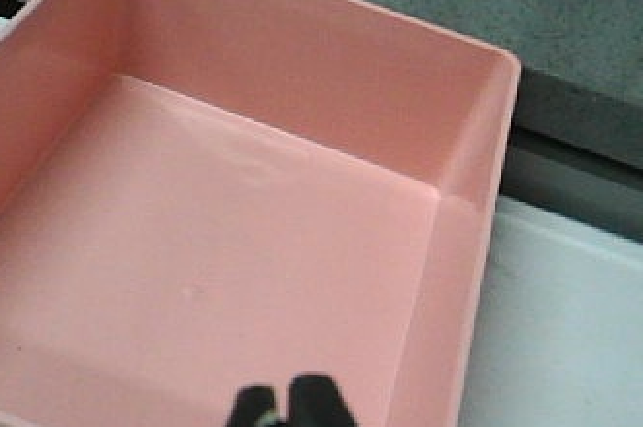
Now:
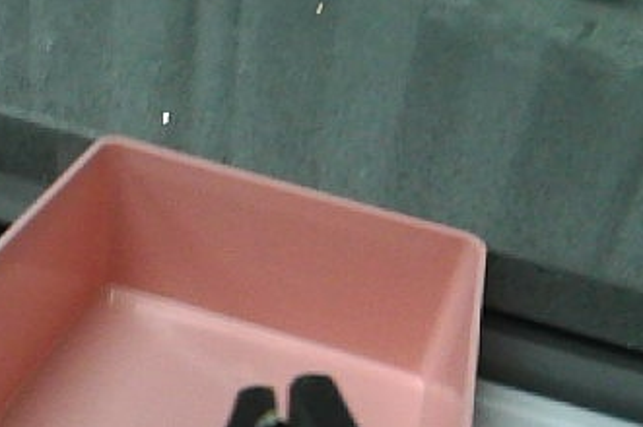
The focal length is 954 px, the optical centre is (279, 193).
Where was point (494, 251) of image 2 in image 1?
[528, 69]
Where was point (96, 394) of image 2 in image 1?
[105, 189]
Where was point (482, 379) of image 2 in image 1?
[501, 196]
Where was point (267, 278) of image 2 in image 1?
[286, 80]
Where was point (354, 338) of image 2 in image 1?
[372, 148]
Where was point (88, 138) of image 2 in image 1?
out of view
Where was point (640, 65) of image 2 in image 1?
out of view
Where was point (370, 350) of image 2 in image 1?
[387, 160]
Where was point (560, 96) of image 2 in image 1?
out of view
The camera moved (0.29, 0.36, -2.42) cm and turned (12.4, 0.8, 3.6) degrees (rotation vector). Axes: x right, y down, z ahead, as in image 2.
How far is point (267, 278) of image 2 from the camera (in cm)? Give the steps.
In image 1: (286, 80)
Lens distortion: small
Corrected for the turn = (286, 80) rotated by (-12.4, -0.8, -3.6) degrees = (272, 287)
Parallax in y = 287 - 278 = 9 px, too small to triangulate
Estimated depth ≈ 58.7 cm
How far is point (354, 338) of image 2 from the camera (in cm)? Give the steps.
In image 1: (372, 148)
Lens distortion: small
Corrected for the turn = (372, 148) rotated by (-12.4, -0.8, -3.6) degrees = (363, 350)
Parallax in y = 350 - 338 = 12 px
Pixels from centre = 350 - 193 = 157 px
Depth = (focal length * move down - pixels from centre * move ahead) / parallax = (954 * 0.36 - 157 * (-2.42)) / 12 = (343.44 - (-379.94)) / 12 = 723.38 / 12 = 60.3 cm
